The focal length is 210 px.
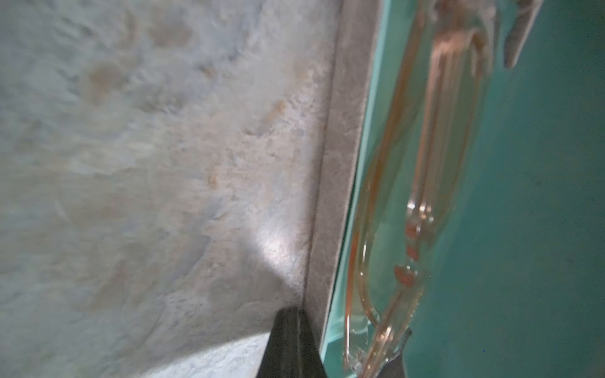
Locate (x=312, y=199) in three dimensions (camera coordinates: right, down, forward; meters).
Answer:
(0.006, 0.001, 0.077)

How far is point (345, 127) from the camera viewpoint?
6.5 cm

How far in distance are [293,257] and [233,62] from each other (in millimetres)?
63

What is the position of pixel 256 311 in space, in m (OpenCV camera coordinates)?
(-0.015, 0.042, 0.084)

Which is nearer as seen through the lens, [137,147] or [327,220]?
[137,147]

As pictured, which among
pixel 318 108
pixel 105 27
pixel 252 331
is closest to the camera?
pixel 105 27

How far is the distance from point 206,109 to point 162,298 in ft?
0.18

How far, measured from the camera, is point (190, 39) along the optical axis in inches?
1.88

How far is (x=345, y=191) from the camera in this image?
69 millimetres

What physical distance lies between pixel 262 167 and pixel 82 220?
4.6 cm

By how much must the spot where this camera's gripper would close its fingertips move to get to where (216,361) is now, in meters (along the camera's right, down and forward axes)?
(-0.031, 0.011, -0.011)

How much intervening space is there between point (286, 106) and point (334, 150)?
20 mm

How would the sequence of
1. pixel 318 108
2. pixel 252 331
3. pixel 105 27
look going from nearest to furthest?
pixel 105 27 < pixel 318 108 < pixel 252 331

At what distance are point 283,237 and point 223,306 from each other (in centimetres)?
3.2

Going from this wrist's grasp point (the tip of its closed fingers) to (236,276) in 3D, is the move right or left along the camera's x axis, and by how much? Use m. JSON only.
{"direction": "left", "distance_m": 0.021}

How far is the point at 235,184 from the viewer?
6.3 centimetres

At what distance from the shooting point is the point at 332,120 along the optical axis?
0.222ft

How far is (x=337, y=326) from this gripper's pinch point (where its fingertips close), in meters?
0.02

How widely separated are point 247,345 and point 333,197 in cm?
6.9

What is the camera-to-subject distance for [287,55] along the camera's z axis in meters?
0.06

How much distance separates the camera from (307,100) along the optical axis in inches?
2.49

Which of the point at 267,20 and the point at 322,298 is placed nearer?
the point at 267,20

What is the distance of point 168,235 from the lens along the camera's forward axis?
60mm

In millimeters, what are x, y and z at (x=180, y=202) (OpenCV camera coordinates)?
(-32, 1, 58)

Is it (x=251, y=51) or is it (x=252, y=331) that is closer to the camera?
(x=251, y=51)

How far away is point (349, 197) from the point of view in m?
0.07
